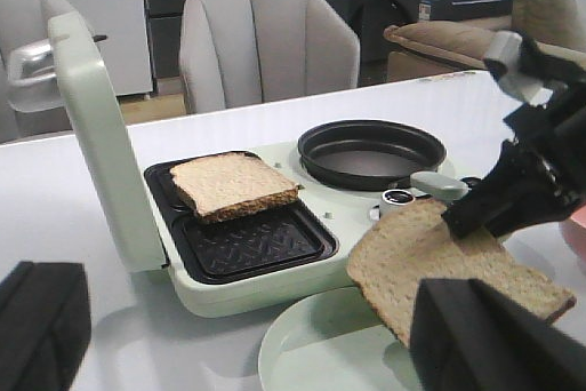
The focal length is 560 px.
- To end up at the green plate at pixel (342, 388), should the lid at pixel (86, 88) be nudged left or right?
- Right.
- Is the lid at pixel (86, 88) more than 0.069 m wide? True or false?
- False.
- For moving the green plate at pixel (342, 388) to the lid at pixel (86, 88), state the direction in the image: up or down.
- Up.
